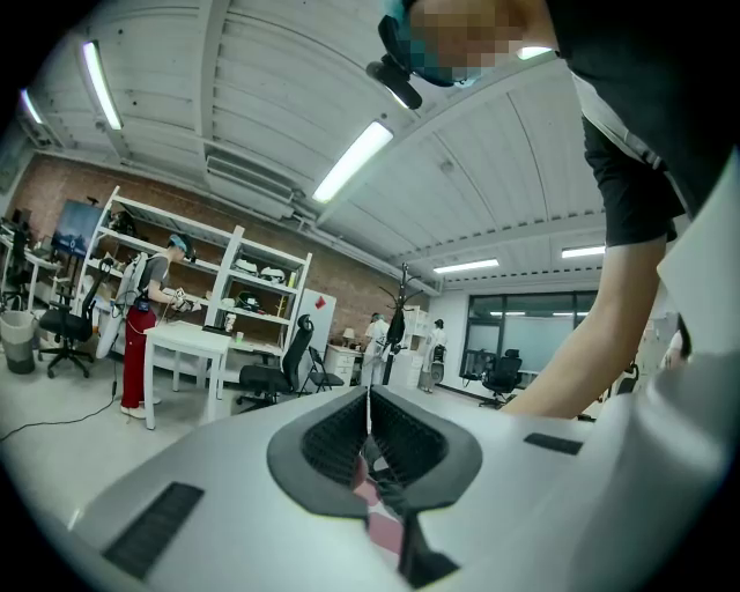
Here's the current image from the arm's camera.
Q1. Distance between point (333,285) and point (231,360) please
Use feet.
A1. approximately 7.0 feet

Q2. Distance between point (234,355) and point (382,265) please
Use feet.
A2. approximately 10.2 feet

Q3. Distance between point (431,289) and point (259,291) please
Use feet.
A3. approximately 13.0 feet

